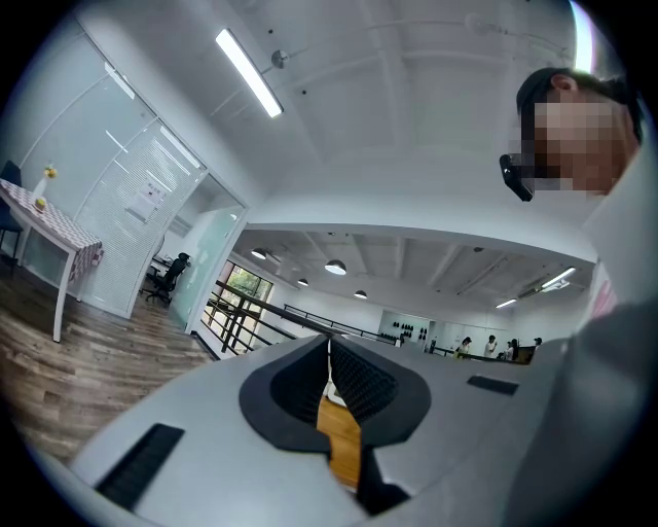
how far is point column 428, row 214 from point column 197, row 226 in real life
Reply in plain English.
In the real scene, point column 197, row 226 and point column 428, row 214 are separated by 3.72m, point to point.

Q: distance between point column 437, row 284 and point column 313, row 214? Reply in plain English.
The straight-line distance between point column 437, row 284 and point column 313, row 214 is 6.39m.

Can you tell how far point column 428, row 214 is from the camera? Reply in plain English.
The distance from the camera to point column 428, row 214 is 1.50m.

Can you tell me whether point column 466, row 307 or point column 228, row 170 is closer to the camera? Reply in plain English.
Out of point column 466, row 307 and point column 228, row 170, closest to the camera is point column 228, row 170.

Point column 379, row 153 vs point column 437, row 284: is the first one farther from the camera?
no

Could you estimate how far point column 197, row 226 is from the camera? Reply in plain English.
The camera is separated from point column 197, row 226 by 2.45m.

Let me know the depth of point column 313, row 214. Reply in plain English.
The z-distance from the camera to point column 313, row 214 is 2.16m.

